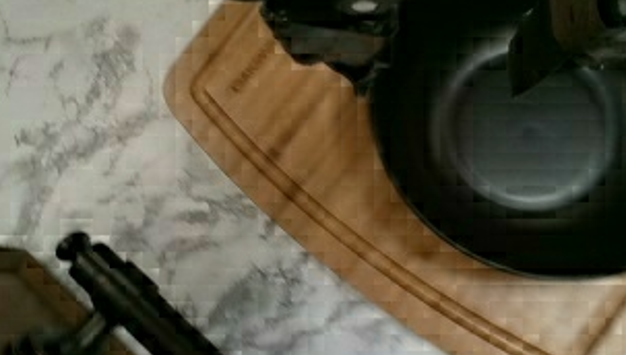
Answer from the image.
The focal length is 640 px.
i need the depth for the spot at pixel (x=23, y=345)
Approximately 0.284 m
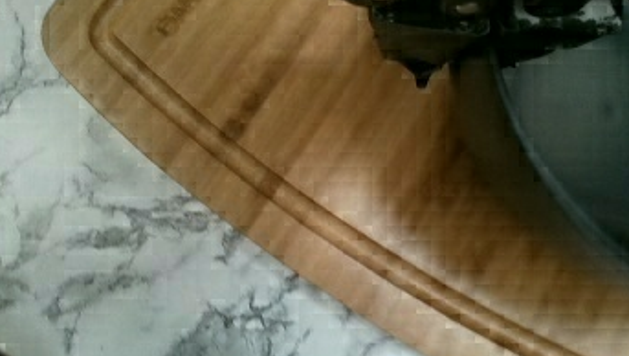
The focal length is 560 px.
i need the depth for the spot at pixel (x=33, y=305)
Approximately 0.217 m
